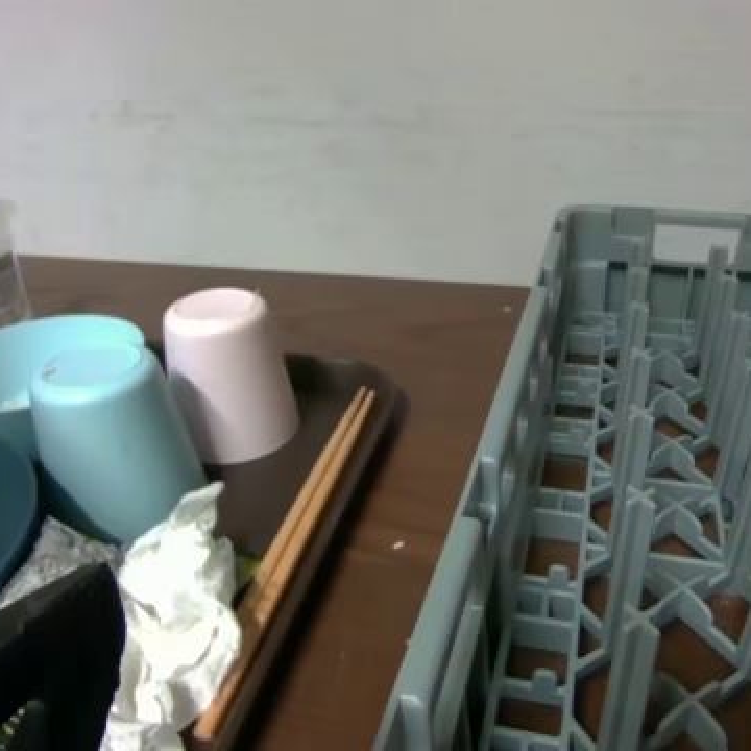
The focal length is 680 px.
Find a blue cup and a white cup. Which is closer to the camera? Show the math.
Blue cup: at (124, 468), depth ≈ 31.1 cm
White cup: at (220, 336), depth ≈ 35.5 cm
Depths: 31.1 < 35.5
Answer: blue cup
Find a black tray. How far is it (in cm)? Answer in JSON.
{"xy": [261, 480], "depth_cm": 37.4}
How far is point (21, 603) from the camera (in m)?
0.079
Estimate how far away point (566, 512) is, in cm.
33.9
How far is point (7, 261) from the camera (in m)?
0.502
